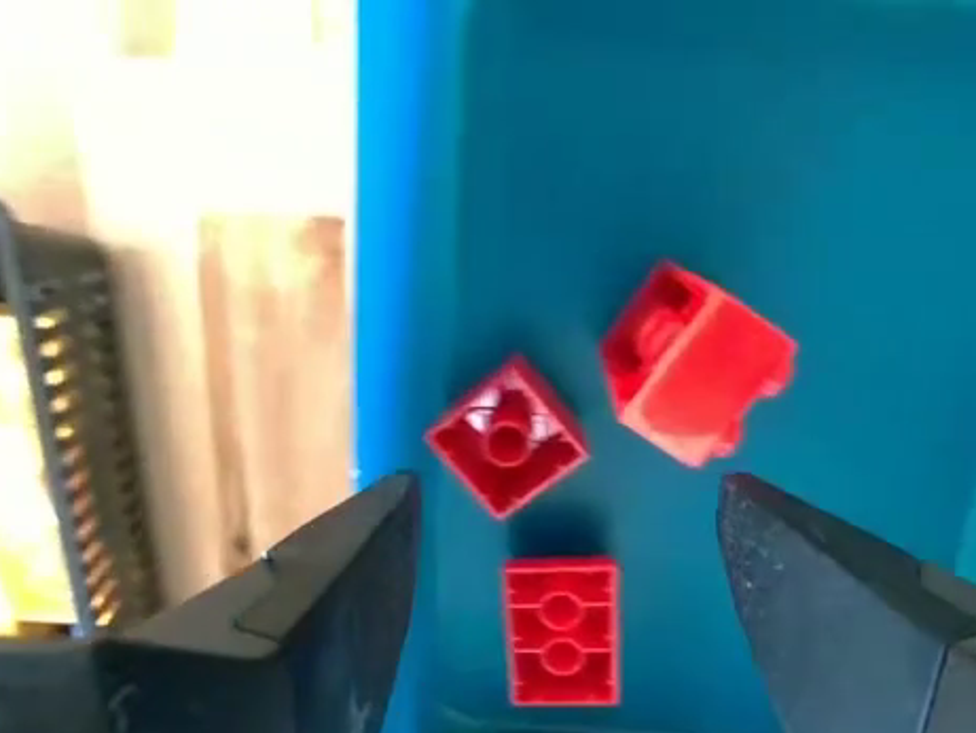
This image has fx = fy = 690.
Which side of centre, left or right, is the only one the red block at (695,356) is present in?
right

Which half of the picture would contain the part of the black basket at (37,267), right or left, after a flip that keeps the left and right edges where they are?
left

